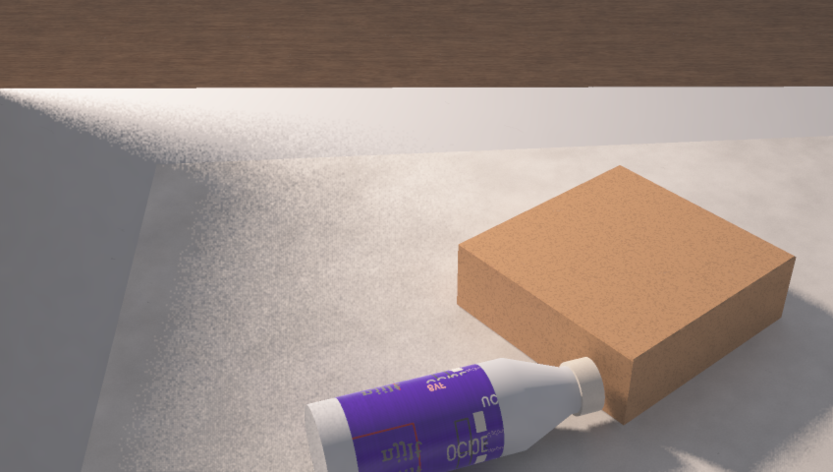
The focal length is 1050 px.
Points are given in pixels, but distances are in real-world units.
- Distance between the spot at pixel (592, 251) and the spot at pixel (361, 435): 201 millimetres
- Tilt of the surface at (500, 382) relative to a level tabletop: 14°
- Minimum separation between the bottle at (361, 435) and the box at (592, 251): 5 millimetres
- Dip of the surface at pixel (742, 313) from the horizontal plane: 90°
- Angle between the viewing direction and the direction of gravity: 55°
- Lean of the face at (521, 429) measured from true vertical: 14°
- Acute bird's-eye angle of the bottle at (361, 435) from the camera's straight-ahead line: 71°
